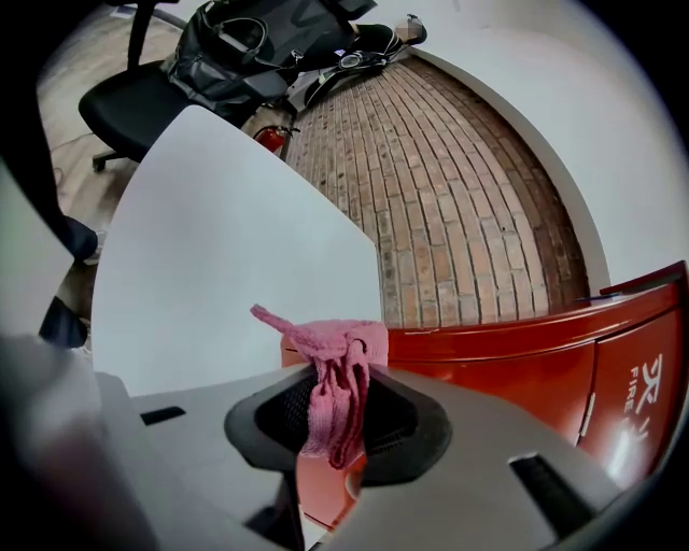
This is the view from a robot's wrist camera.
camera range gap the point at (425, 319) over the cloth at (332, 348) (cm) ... 38
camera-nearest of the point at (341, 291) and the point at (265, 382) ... point at (265, 382)
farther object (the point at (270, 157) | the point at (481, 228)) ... point at (481, 228)
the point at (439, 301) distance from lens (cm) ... 46
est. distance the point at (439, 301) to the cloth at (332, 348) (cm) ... 48
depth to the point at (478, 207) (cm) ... 42
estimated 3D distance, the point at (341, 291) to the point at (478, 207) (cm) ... 54
